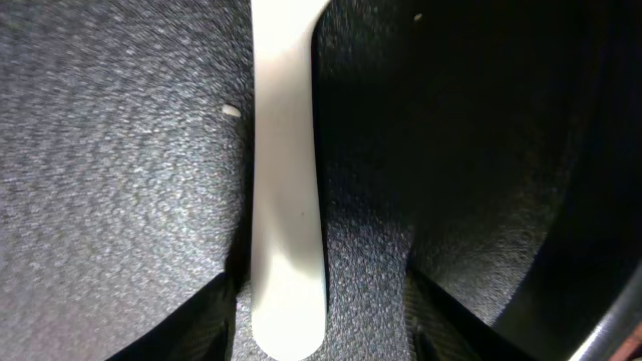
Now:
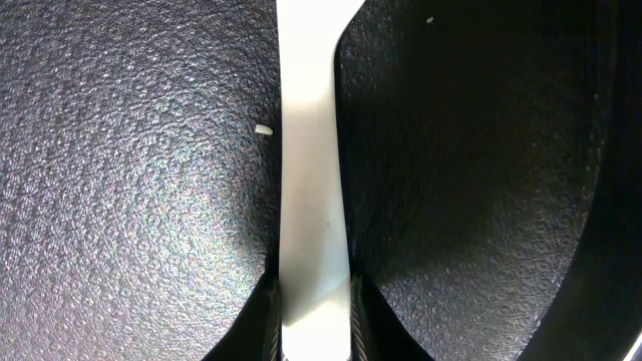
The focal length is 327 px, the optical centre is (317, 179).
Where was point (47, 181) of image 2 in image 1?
out of view
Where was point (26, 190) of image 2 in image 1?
out of view
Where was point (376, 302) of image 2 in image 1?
on the gripper
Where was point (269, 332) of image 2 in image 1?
on the gripper
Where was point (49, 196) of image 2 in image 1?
out of view
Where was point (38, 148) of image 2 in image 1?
out of view
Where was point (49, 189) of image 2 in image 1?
out of view
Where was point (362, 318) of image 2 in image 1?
on the gripper
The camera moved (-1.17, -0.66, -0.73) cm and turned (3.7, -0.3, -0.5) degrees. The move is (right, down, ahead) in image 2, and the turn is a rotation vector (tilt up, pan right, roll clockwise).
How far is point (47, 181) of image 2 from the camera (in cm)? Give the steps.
Match in image 1: out of view, so can't triangulate
Depth ≈ 8.8 cm
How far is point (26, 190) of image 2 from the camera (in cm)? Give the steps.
Match in image 1: out of view, so can't triangulate
Depth ≈ 8.9 cm
